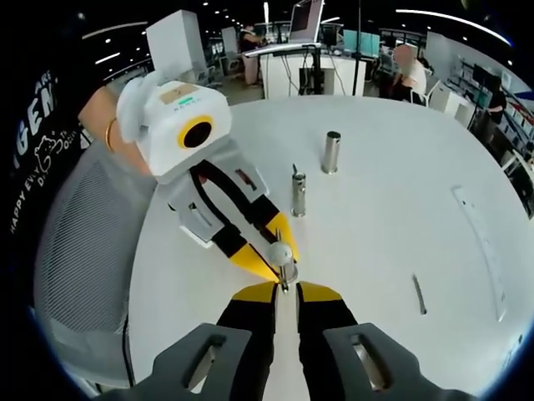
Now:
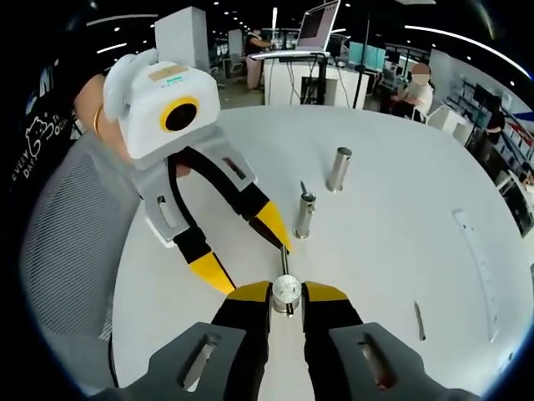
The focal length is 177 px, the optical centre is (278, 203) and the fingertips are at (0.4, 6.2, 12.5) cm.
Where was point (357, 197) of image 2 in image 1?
[352, 178]
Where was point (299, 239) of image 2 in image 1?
[296, 217]
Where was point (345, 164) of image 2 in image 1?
[336, 147]
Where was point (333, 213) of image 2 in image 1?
[328, 193]
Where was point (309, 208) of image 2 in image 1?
[300, 186]
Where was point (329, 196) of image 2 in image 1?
[324, 178]
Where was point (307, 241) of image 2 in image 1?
[304, 220]
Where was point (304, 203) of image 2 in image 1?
[296, 182]
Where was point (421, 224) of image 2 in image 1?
[419, 201]
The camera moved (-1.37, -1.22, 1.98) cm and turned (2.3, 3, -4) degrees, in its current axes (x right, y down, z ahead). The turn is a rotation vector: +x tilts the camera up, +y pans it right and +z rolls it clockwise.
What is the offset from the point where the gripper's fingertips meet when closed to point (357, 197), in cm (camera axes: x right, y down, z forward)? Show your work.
In image 1: (352, 178)
Lens distortion: small
With the camera's turn undone = (352, 178) rotated by (-2.3, -3, 4) degrees = (342, 190)
Parallax in x = 342 - 357 = -15 px
Pixels from centre = 342 - 278 = 64 px
Depth = (focal length × move right - pixels from centre × move ahead) / parallax = (177 × (-1.37) - 64 × 1.98) / (-15) = (-242.49 - 126.72) / (-15) = -369.21 / (-15) = 24.6 cm
Right of the camera ≈ 11.8 cm
Down from the camera ≈ -0.9 cm
From the fingertips = (right, down, depth) - fingertips = (11.8, -0.9, 24.6) - (0.4, 6.2, 12.5) = (11.4, -7.1, 12.1) cm
Between the fingers? no
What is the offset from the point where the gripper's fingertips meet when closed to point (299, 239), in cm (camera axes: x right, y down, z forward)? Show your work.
In image 1: (296, 217)
Lens distortion: too large to triangulate
Depth ≈ 19.9 cm
Right of the camera = (x - centre x) × depth / focal length = (299 - 278) × 19.9 / 177 = 2.4 cm
Down from the camera = (y - centre y) × depth / focal length = (239 - 203) × 19.9 / 177 = 4.0 cm
From the fingertips = (right, down, depth) - fingertips = (2.4, 4.0, 19.9) - (0.4, 6.2, 12.5) = (2.0, -2.2, 7.4) cm
Between the fingers? no
